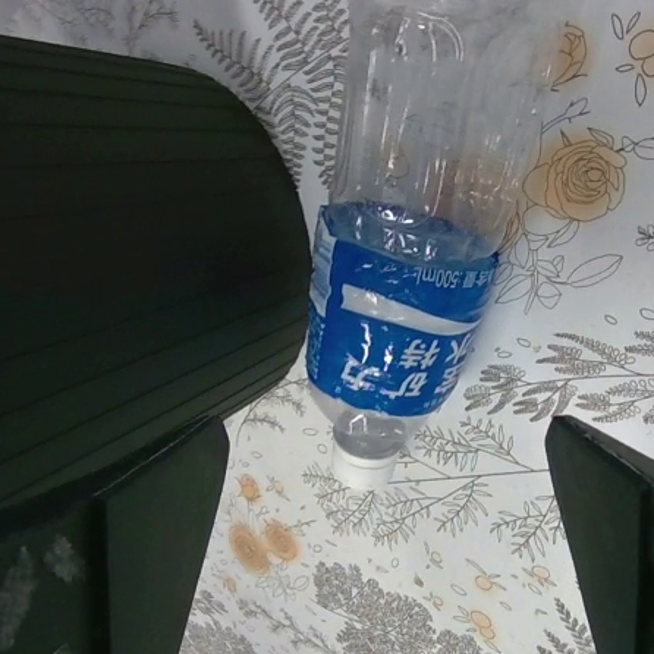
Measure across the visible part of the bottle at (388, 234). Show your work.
Real size ≈ 6.3 cm
Edge pixels: (318, 224), (495, 251)
Size in pixels = √((495 - 318)² + (251 - 224)²) = 179 px
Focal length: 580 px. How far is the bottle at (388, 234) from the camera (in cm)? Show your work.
Depth = focal length × real size / size in pixels = 580 × 6.3 / 179 = 20.4 cm
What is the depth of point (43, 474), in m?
0.18
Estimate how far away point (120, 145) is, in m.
0.20
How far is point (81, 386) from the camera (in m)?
0.18
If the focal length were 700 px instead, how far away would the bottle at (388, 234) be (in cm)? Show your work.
Depth = focal length × real size / size in pixels = 700 × 6.3 / 179 = 24.6 cm
